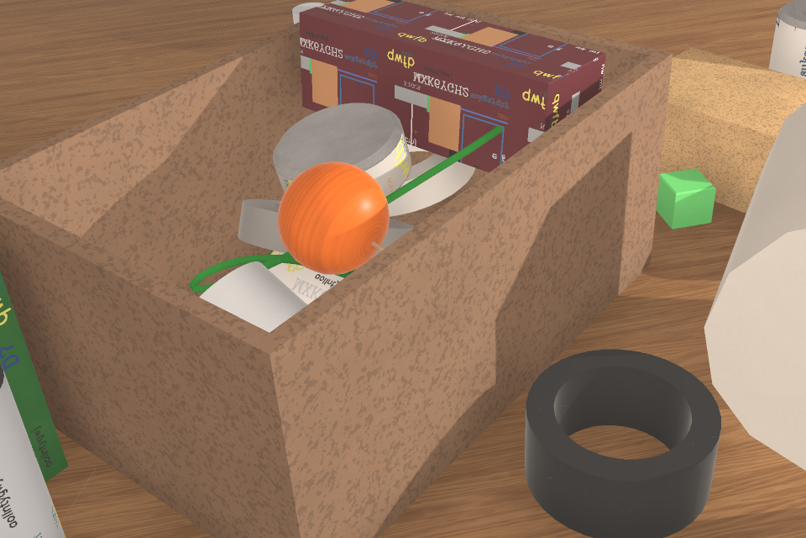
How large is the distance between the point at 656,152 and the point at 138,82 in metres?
0.63

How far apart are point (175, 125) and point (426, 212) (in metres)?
0.24

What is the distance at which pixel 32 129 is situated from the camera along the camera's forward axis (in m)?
1.01

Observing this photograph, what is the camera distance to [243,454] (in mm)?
485

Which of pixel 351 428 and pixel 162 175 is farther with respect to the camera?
pixel 162 175

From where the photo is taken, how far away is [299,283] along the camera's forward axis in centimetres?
65.3

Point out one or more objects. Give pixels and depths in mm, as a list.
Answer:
- cube (685, 198): 778 mm

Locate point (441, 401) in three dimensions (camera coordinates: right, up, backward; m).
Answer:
(0.022, -0.075, -0.560)

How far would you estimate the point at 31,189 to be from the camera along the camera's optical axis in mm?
595

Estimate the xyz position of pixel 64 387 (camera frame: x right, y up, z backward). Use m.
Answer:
(-0.204, -0.072, -0.596)

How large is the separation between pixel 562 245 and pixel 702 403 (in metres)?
0.13

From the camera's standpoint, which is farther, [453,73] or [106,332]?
[453,73]

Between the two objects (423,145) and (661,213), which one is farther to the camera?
(661,213)

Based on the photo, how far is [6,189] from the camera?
582mm

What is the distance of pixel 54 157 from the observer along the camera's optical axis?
0.60 meters

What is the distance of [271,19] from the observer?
1.23 metres

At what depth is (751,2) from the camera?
46.76 inches
